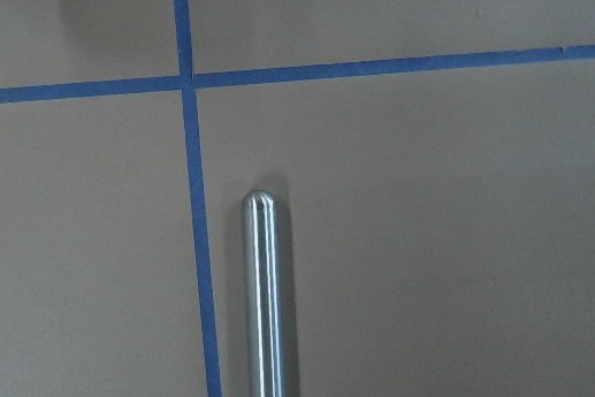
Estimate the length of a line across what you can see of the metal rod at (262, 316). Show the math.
Real span ~ 2.1 cm
Opposite edges: (248, 317), (279, 316)
Span in the image = sqrt((279 - 248)**2 + (317 - 316)**2) = 31 px
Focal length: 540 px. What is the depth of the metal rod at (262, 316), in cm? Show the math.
Depth = focal length * real span / span in the image = 540 * 2.1 / 31 = 36.6 cm
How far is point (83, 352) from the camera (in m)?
0.372
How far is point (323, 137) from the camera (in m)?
0.372
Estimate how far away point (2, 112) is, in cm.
36.0
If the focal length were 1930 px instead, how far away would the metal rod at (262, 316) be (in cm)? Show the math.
Depth = focal length * real span / span in the image = 1930 * 2.1 / 31 = 130.7 cm
